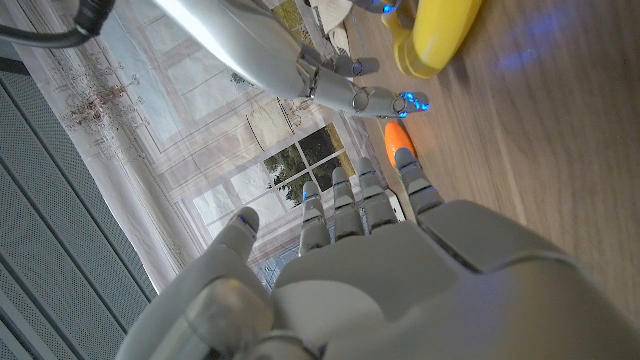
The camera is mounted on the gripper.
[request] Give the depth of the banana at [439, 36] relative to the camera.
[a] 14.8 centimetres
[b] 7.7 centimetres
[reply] [a] 14.8 centimetres
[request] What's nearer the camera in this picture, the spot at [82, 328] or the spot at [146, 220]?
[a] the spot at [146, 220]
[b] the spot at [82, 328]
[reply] [a] the spot at [146, 220]
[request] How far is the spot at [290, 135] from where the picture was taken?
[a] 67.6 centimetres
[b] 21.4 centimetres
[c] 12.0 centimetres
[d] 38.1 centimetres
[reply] [a] 67.6 centimetres
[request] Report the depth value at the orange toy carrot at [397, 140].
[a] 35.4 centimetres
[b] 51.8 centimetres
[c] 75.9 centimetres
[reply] [a] 35.4 centimetres
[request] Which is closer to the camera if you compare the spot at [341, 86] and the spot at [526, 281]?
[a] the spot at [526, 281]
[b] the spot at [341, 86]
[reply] [a] the spot at [526, 281]
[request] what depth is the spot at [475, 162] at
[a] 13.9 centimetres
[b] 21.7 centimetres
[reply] [b] 21.7 centimetres
